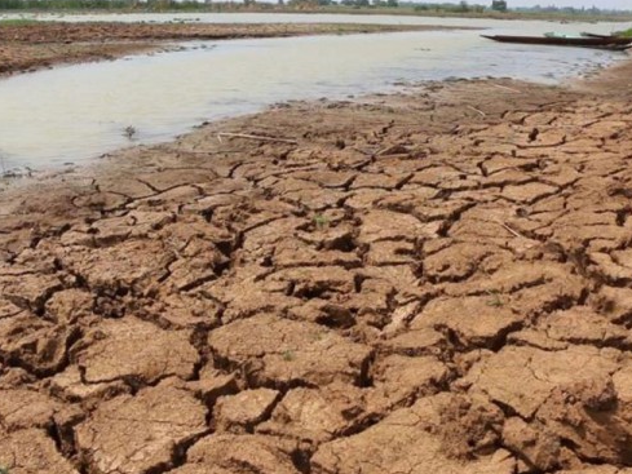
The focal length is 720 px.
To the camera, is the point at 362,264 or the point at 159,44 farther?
the point at 159,44

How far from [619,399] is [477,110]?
6371mm

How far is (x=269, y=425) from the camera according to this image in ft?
7.82

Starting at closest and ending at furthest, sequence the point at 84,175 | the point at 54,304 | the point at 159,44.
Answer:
the point at 54,304
the point at 84,175
the point at 159,44

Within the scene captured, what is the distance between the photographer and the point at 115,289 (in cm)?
344

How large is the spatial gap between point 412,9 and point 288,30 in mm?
40179

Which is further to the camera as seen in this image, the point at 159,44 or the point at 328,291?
the point at 159,44

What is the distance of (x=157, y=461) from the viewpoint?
2.21m

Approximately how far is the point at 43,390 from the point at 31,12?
42.8m

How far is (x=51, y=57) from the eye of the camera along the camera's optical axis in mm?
14427

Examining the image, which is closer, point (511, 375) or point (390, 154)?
point (511, 375)

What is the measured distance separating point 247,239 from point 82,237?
95 centimetres

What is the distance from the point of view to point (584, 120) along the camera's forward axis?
7266 millimetres

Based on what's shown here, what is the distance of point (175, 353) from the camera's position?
9.31 feet

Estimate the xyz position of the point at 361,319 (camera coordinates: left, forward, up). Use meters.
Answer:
(-0.19, 3.07, -0.35)

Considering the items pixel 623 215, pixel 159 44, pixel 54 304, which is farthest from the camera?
pixel 159 44

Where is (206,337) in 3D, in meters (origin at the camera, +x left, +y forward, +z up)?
(0.45, 2.97, -0.42)

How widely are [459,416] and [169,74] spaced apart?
10985 mm

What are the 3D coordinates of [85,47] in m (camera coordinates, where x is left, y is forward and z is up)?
(5.47, 17.21, 4.52)

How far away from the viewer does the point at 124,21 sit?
2994 cm

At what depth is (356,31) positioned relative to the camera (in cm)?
2659

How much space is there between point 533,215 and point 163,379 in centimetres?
247

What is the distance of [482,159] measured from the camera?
5.54 meters
